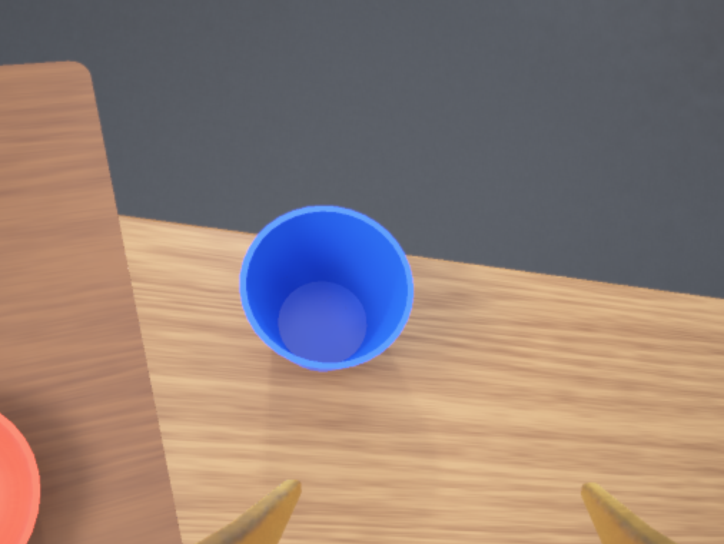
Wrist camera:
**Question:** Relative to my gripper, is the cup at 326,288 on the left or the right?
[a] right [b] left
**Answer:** b

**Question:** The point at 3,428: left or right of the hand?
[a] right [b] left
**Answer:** b

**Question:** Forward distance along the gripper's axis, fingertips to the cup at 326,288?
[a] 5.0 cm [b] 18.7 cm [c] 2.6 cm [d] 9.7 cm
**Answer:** b

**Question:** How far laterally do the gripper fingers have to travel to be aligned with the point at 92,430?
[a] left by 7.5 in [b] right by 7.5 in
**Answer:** a

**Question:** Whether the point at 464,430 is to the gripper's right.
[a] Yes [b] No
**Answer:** a

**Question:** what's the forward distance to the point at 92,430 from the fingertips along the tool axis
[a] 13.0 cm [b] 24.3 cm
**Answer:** a

